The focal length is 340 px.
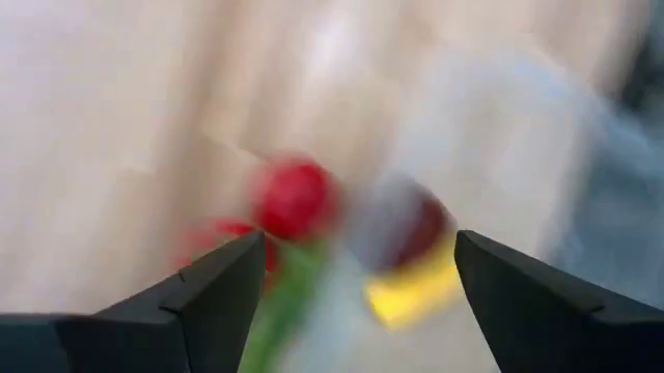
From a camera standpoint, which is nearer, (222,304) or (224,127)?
(222,304)

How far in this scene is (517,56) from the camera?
338mm

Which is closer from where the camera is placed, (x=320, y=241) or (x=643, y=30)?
(x=320, y=241)

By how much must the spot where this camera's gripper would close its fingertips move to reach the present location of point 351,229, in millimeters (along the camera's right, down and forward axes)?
(6, 20, 216)

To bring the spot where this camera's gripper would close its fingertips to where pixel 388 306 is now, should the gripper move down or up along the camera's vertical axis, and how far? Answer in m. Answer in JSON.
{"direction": "down", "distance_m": 0.084}

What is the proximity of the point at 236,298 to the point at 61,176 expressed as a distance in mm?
291

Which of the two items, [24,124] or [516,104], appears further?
[516,104]

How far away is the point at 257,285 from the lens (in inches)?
3.87

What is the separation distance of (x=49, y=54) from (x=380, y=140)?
0.954ft

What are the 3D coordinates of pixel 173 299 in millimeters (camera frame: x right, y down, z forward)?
(-30, 21, 62)

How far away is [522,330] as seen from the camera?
0.075 metres

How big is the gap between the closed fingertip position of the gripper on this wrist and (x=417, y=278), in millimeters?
206

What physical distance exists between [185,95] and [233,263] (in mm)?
258

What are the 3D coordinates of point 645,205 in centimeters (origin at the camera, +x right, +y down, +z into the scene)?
(35.1, 1.8, 37.4)

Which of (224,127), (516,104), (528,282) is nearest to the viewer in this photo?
(528,282)

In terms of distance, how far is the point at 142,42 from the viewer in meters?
0.285

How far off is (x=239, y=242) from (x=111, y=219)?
259mm

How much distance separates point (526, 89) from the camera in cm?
34.2

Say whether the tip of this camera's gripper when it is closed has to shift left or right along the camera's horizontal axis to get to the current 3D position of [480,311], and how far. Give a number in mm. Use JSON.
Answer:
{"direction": "right", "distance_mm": 30}

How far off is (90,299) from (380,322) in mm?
267

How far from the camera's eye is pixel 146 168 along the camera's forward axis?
29.3 centimetres

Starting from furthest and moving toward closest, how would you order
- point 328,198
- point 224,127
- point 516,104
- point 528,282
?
point 516,104
point 224,127
point 328,198
point 528,282

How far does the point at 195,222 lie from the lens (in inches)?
11.91

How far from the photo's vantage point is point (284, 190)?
0.261m

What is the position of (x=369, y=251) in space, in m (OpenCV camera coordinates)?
(0.035, 0.061, 0.330)

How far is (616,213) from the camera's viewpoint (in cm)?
37.1

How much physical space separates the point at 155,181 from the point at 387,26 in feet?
0.840
